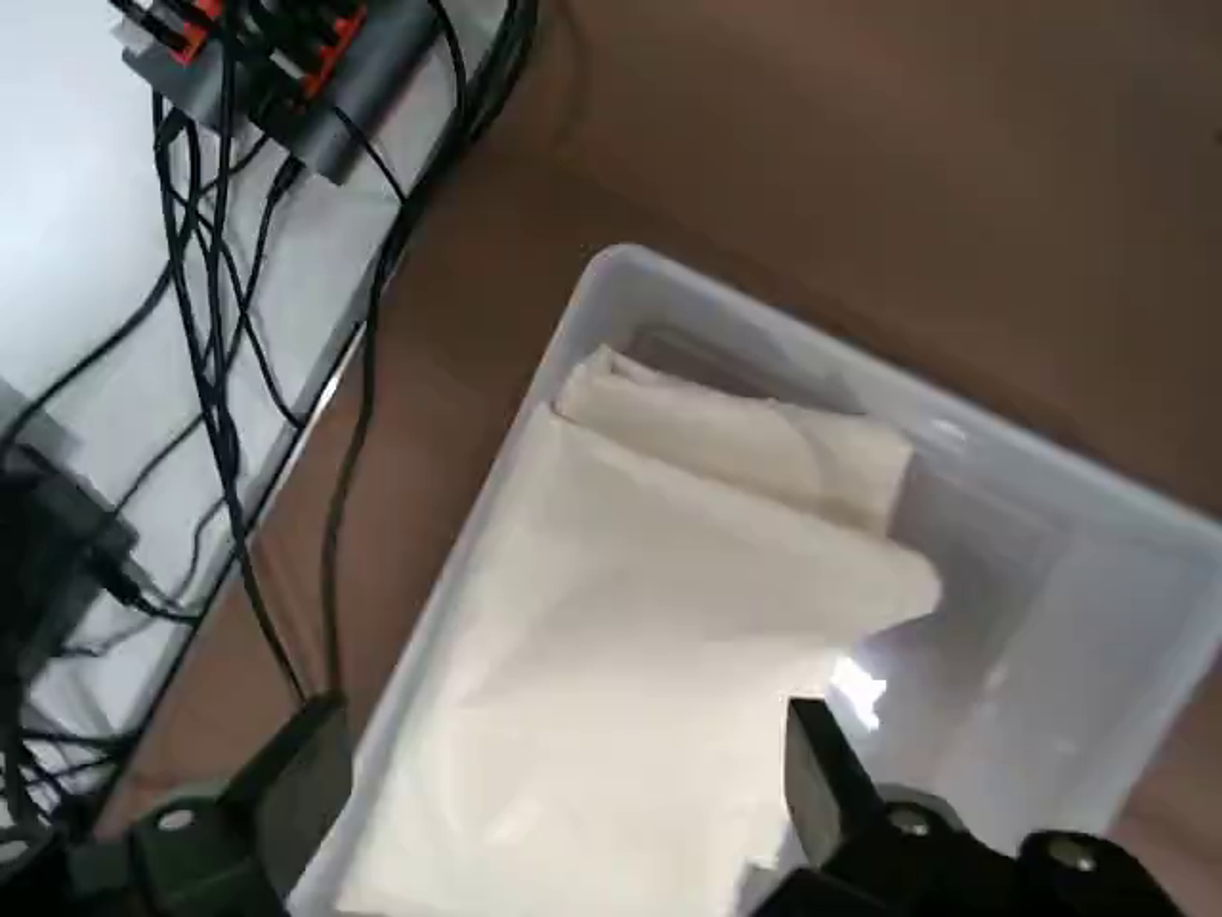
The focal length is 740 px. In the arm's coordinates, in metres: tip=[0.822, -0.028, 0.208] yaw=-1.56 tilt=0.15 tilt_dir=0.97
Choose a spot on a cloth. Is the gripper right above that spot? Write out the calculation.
Cloth: pixel (680, 562)
Where the gripper would land: (637, 594)
Error right in the picture ≈ 0.016 m
Error up in the picture ≈ 0.012 m
Picture right, in the arm's axes = (cos(yaw), sin(yaw)) = (cos(-1.56), sin(-1.56)) = (0.011, -1.000)
Picture up, in the arm's axes = (-sin(yaw), cos(yaw)) = (1.000, 0.011)
Move = error right * picture right + error up * picture up = 0.016 * (0.011, -1.000) + 0.012 * (1.000, 0.011) = (0.012, -0.016) m
New position = tip + move = (0.822, -0.028) + (0.012, -0.016) = (0.834, -0.044) m
Length of the move = sqrt(0.012^2 + (-0.016)^2) = 0.02000 m
Lined up (within 0.02 m)? 0.02000 >= 0.02, so no
